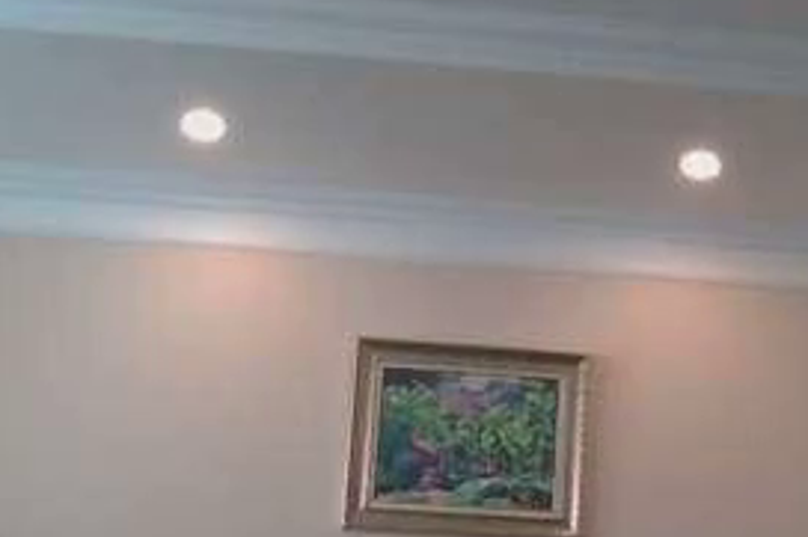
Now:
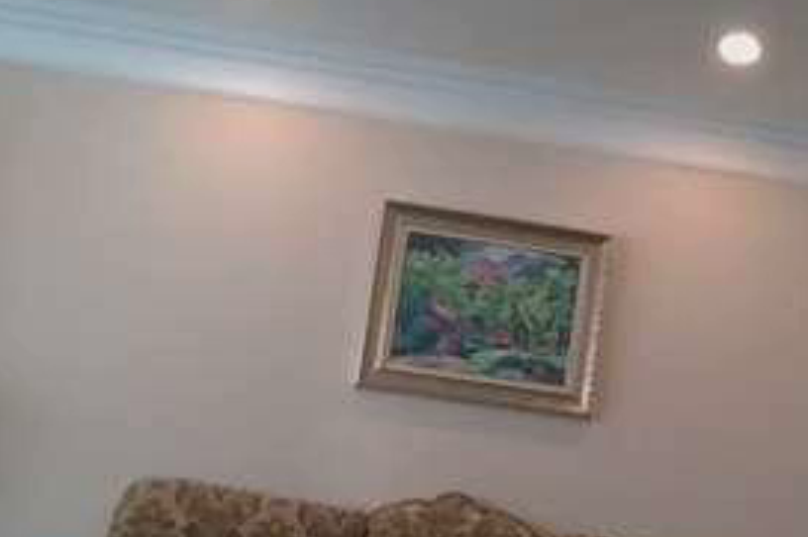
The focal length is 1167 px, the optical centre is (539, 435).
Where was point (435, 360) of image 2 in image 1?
[420, 495]
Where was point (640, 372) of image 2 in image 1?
[627, 490]
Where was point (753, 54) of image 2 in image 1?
[714, 170]
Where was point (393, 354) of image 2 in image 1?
[377, 493]
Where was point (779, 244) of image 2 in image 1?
[757, 349]
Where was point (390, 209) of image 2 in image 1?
[364, 346]
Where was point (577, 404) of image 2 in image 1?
[566, 529]
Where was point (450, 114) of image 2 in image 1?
[417, 246]
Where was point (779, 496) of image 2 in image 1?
out of view
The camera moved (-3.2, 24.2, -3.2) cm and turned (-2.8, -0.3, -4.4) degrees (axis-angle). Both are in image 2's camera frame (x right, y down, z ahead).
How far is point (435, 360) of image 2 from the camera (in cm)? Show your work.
In image 1: (420, 495)
Lens distortion: small
Corrected for the turn = (420, 495) rotated by (2.8, 0.3, 4.4) degrees = (424, 429)
Parallax in y = 429 - 360 = 69 px
Pixels from centre = 429 - 435 = -6 px
Depth = (focal length * move down - pixels from centre * move ahead) / parallax = (1167 * 24.2 - (-6) * (-3.2)) / 69 = (28241.4 - 19.2) / 69 = 28222.2 / 69 = 409.0 cm
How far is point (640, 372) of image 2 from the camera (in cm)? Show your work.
In image 1: (627, 490)
Lens distortion: small
Corrected for the turn = (627, 490) rotated by (2.8, 0.3, 4.4) degrees = (631, 440)
Parallax in y = 440 - 372 = 68 px
Pixels from centre = 440 - 435 = 5 px
Depth = (focal length * move down - pixels from centre * move ahead) / parallax = (1167 * 24.2 - 5 * (-3.2)) / 68 = (28241.4 - (-16)) / 68 = 28257.4 / 68 = 415.6 cm
